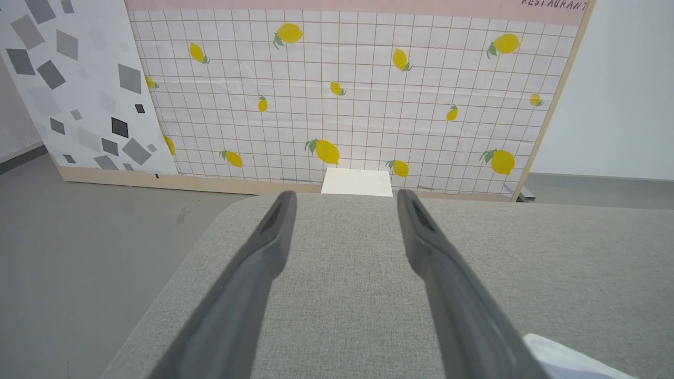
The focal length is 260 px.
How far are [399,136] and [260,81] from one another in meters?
0.455

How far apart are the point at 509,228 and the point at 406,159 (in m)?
0.552

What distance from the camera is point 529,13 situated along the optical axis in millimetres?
624

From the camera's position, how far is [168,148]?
2.989 ft

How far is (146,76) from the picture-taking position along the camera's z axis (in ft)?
2.563

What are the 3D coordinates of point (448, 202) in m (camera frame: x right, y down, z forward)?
(0.170, 0.033, 0.387)

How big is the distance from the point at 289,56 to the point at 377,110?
0.296 metres

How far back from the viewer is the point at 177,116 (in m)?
0.844

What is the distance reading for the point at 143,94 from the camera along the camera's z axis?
0.808 metres

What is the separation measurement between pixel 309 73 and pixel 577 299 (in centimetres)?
73.1

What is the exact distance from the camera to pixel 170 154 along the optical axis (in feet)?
3.033

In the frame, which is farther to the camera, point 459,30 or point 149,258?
point 149,258

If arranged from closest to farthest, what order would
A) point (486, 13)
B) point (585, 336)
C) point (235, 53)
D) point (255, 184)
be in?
point (585, 336), point (486, 13), point (235, 53), point (255, 184)

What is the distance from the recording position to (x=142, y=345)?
0.704 feet

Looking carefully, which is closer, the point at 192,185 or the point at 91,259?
the point at 91,259

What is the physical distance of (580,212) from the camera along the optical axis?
13.96 inches

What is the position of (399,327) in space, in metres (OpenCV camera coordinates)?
(0.053, 0.122, 0.212)
